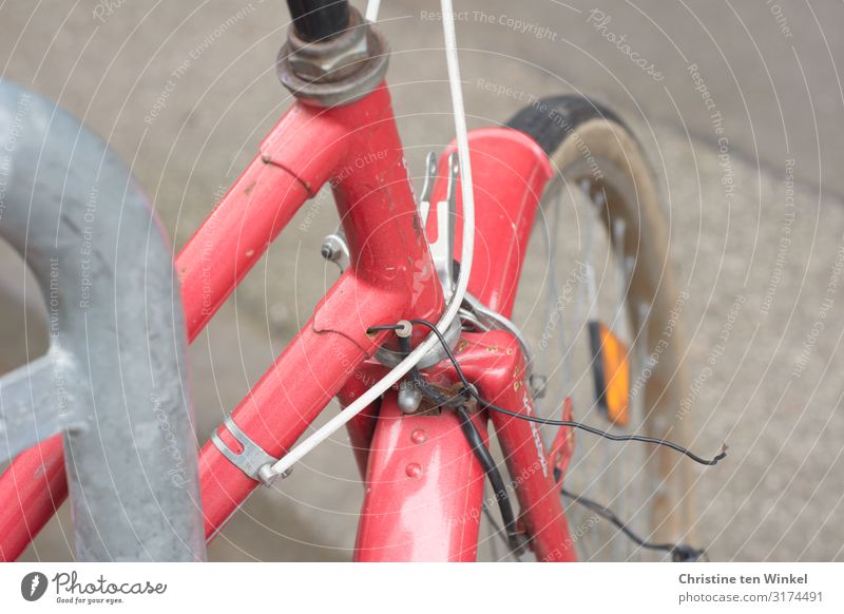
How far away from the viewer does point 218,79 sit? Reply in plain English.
Looking through the camera, point 218,79 is about 5.6 feet away.
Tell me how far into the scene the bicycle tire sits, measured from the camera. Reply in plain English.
In this image, the depth of the bicycle tire is roughly 4.1 feet.
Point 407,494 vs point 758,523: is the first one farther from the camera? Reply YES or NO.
NO.
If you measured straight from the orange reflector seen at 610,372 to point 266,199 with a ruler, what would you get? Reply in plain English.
The 3D distance between the orange reflector seen at 610,372 and point 266,199 comes to 1.5 feet.
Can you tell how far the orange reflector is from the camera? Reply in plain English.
The camera is separated from the orange reflector by 3.8 feet.
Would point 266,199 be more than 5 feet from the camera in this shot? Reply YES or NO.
NO.
